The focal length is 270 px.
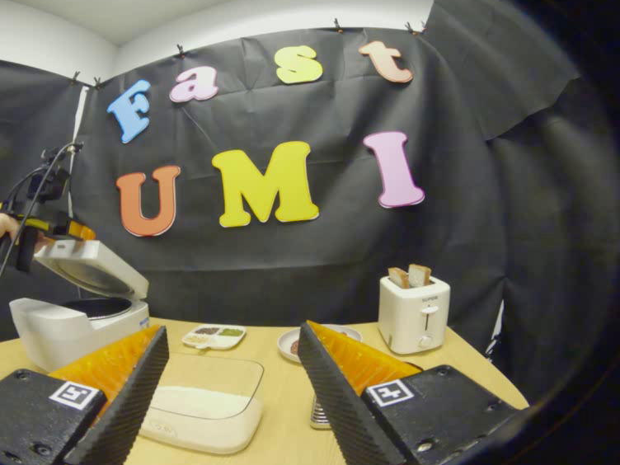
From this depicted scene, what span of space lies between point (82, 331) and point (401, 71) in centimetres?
141.0

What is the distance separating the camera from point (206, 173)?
91.6 cm

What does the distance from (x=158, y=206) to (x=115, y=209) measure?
0.732 ft

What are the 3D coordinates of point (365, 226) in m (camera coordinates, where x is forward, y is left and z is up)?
(0.899, -0.192, 0.022)

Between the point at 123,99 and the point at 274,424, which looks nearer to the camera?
the point at 274,424

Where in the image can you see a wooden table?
(290, 450)

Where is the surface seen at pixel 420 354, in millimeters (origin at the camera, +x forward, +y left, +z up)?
(501, -266, -293)

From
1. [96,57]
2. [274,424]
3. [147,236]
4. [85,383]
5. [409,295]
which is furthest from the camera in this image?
[96,57]

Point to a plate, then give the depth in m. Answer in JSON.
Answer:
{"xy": [287, 342], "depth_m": 0.613}

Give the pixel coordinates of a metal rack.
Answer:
(319,415)

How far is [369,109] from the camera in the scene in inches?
35.90

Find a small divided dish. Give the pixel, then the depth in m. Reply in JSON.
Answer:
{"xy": [213, 336], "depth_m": 0.644}

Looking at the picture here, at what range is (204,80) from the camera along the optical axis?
937 millimetres

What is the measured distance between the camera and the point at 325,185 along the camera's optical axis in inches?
35.82

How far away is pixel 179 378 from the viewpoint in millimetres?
410

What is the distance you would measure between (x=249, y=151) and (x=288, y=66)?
1.620 feet

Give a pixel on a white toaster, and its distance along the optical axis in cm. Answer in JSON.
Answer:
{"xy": [414, 315], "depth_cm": 50.0}

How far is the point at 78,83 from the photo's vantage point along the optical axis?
2.951 ft

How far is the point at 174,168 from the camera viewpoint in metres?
0.91

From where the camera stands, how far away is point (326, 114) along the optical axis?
92.4cm

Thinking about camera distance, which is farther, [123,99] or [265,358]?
[123,99]

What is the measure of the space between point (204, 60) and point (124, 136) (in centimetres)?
57.8
